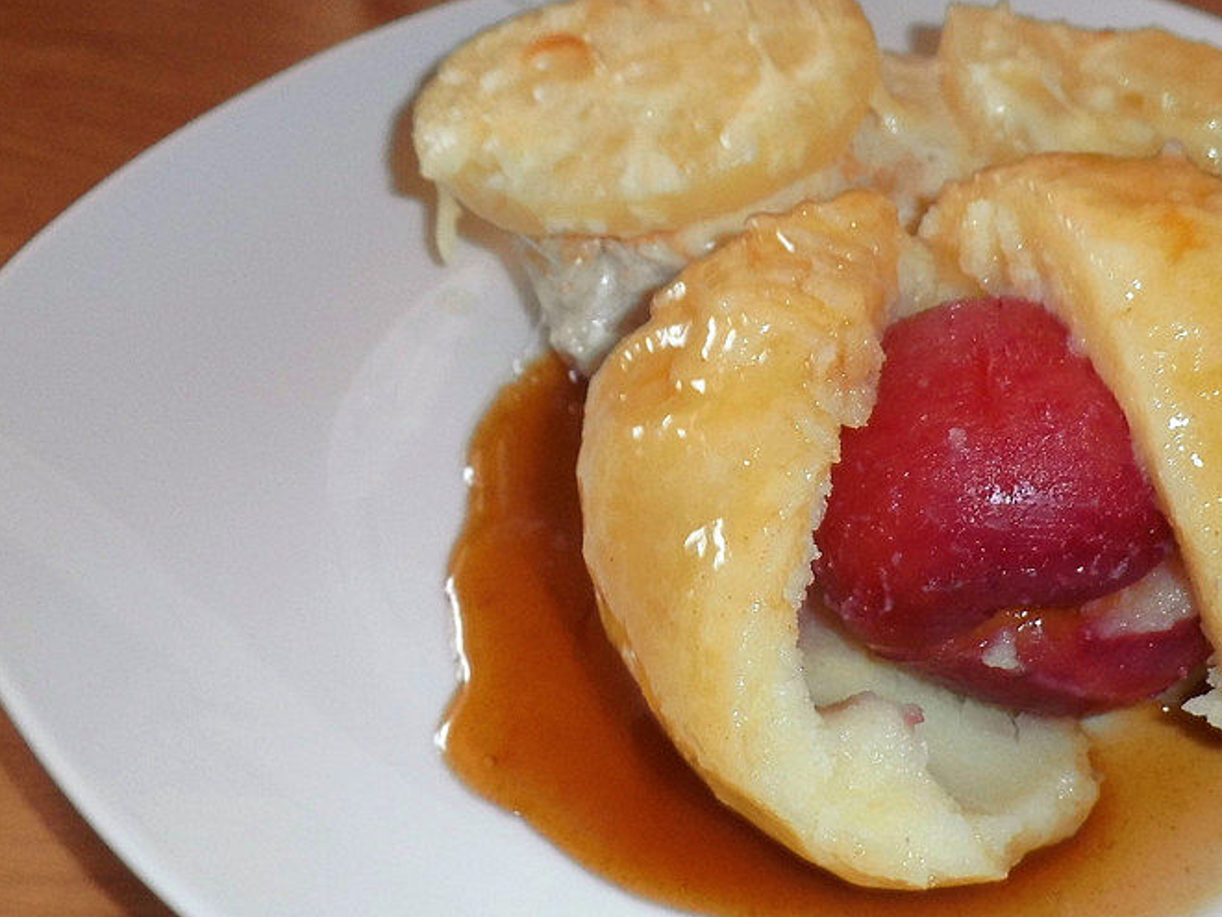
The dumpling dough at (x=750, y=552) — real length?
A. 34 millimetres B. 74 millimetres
B. 74 millimetres

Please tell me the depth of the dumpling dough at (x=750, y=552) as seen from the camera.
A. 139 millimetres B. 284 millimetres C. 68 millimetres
B. 284 millimetres

